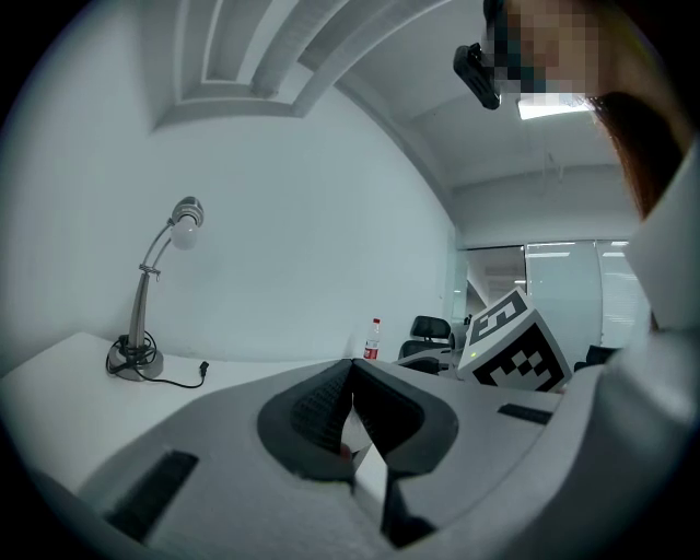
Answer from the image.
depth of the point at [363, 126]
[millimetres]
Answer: 888
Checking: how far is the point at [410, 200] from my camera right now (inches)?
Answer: 48.1
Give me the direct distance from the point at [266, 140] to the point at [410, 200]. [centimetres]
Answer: 109.0
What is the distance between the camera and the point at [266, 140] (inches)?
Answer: 20.5
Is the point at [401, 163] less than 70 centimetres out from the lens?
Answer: No
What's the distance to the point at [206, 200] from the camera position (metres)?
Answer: 0.414
